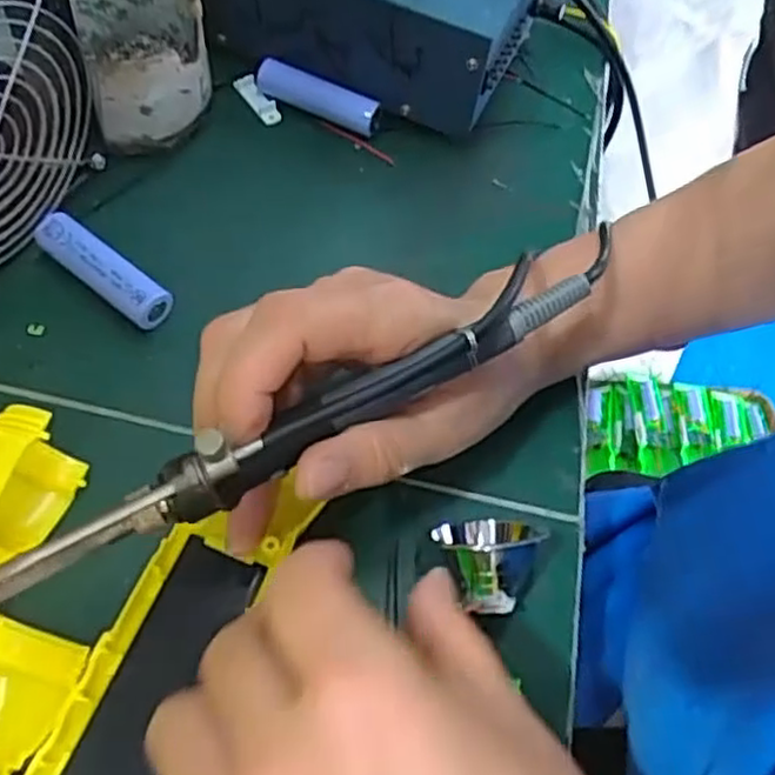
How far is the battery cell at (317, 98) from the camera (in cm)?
40.4
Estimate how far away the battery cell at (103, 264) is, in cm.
33.3
